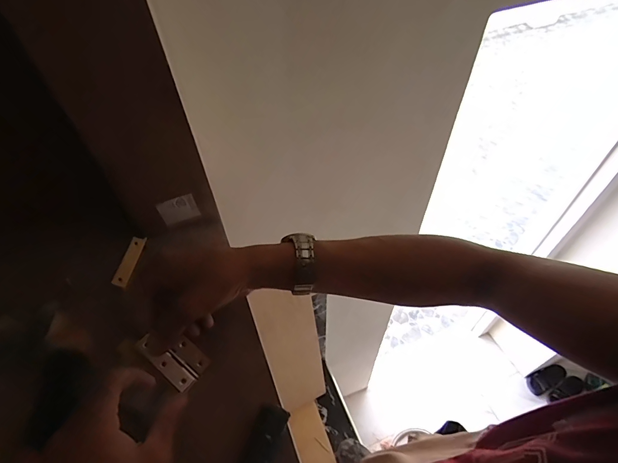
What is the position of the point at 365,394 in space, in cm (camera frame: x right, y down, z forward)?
(32.3, 93.3, 201.0)

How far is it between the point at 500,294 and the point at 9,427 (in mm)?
479

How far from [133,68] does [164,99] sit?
38mm

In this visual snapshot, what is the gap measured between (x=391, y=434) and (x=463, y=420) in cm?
39.4

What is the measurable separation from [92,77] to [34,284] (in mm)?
264

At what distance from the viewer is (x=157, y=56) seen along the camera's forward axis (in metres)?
0.317

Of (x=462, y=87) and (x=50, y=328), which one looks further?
(x=462, y=87)

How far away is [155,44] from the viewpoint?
310 millimetres

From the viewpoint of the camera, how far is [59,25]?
0.279 m

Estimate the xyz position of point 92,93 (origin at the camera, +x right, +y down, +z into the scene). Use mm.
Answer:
(-197, -125, 320)

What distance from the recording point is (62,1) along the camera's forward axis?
10.68 inches

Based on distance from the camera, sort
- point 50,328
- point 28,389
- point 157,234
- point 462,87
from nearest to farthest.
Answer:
point 28,389 < point 50,328 < point 157,234 < point 462,87

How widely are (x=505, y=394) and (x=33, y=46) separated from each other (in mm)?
2258

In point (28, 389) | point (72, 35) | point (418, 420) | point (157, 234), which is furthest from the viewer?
point (418, 420)

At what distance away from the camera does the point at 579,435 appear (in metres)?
0.217

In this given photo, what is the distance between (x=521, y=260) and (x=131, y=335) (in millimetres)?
411

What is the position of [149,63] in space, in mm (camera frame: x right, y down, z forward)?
(-144, -151, 317)

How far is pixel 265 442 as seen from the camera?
0.972 feet

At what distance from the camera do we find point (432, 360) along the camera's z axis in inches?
78.78

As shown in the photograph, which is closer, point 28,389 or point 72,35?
point 72,35

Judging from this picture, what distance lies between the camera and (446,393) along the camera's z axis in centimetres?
198.4

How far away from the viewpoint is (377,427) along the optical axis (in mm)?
1963
